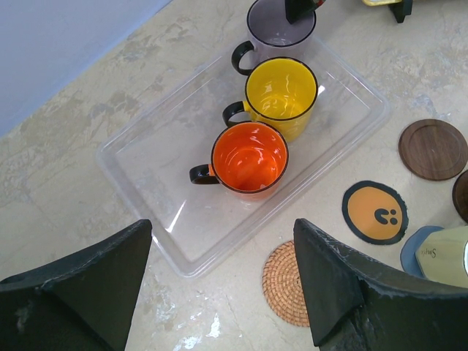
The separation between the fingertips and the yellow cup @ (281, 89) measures 30.6 centimetres.
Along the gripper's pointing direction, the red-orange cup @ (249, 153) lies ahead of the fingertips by 21.1 centimetres.
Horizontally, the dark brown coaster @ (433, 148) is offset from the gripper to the right.
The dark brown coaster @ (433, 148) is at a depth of 39.2 centimetres.
